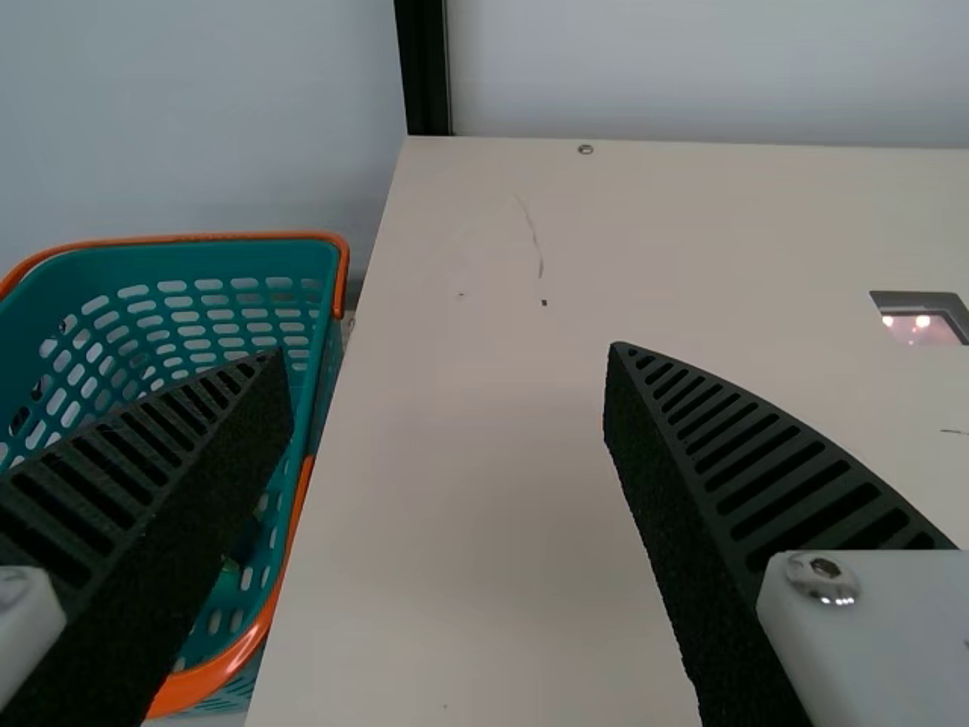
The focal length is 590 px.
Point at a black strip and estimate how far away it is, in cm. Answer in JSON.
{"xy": [432, 38], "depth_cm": 49.8}
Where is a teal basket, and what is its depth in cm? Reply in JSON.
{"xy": [109, 321], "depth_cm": 55.1}
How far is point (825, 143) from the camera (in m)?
0.600
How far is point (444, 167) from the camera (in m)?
0.523
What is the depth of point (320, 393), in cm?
39.6
